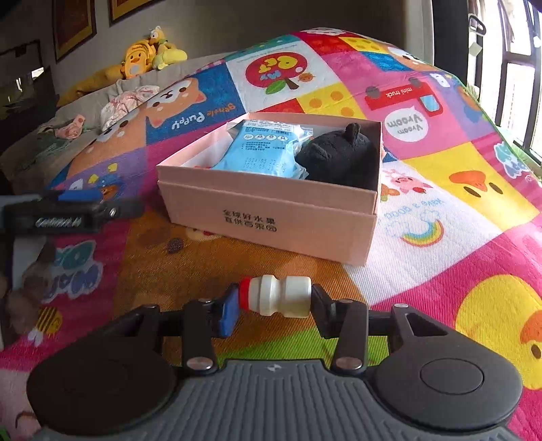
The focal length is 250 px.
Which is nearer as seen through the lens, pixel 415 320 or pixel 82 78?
pixel 415 320

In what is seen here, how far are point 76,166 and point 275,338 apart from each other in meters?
0.514

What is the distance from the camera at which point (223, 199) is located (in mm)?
212

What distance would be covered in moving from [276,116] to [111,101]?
1.142m

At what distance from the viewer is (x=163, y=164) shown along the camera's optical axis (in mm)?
223

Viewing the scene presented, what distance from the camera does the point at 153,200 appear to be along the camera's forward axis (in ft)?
1.003

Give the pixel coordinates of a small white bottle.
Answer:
(281, 296)

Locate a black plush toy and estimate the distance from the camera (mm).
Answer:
(342, 159), 225 mm

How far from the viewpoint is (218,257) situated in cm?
21.7

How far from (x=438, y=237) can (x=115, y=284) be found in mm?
308

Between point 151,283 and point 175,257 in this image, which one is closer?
point 151,283

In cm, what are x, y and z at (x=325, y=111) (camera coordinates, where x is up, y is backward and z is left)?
(20.9, -41.0, -9.1)

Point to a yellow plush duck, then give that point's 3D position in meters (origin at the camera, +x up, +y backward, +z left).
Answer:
[139,58], at (1.061, -1.137, 0.839)

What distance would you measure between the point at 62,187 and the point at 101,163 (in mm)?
110

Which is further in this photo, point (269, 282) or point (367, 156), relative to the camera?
point (367, 156)

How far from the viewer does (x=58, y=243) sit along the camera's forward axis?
250 mm

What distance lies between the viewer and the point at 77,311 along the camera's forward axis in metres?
0.169

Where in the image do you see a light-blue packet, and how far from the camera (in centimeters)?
(261,151), 21.5 centimeters

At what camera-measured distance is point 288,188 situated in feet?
0.597

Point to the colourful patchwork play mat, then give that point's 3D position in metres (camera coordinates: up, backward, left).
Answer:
(457,210), at (0.021, -0.235, -0.211)

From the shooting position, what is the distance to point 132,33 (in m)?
1.107

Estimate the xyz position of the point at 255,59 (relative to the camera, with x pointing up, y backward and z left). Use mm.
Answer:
(383, -479, 42)

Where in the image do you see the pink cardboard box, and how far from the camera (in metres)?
(271, 217), 0.203 metres
